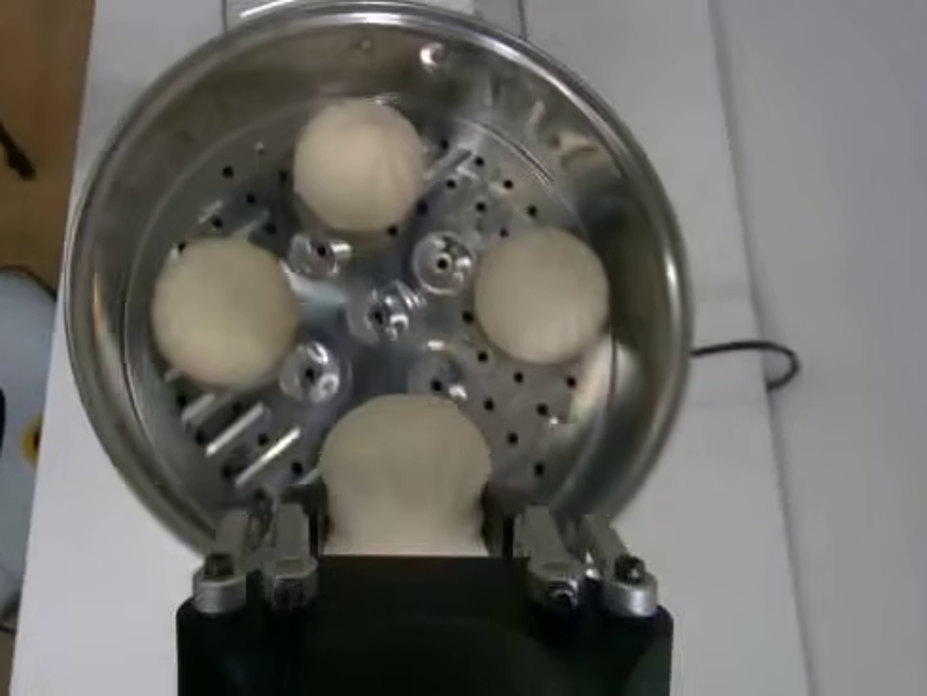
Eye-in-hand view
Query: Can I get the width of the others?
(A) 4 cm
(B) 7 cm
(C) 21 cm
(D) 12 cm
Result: B
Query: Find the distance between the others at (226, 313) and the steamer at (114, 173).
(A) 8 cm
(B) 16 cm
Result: A
